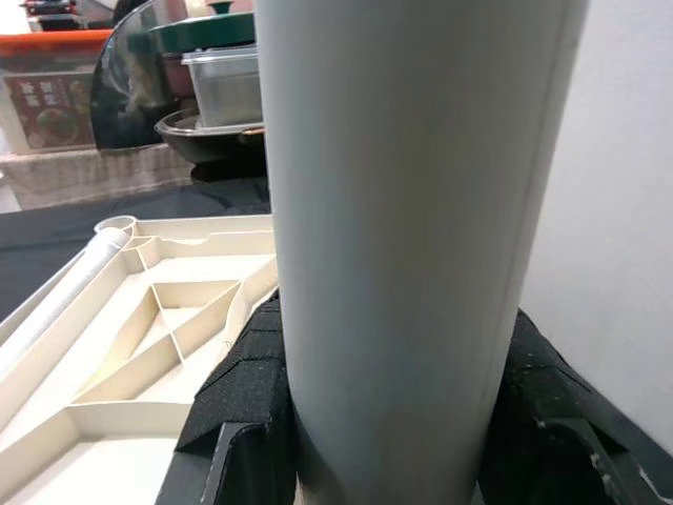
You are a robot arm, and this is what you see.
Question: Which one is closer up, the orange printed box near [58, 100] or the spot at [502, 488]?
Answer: spot at [502, 488]

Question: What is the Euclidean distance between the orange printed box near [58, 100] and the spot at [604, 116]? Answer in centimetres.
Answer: 107.6

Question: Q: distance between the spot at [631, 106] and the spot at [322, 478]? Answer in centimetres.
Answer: 27.5

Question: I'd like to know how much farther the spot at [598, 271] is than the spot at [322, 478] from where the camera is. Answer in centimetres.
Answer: 22.8

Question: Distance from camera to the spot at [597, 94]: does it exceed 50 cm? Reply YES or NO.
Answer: NO.

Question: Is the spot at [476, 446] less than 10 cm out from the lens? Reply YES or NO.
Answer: YES.

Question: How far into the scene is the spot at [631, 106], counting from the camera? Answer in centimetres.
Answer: 24.7

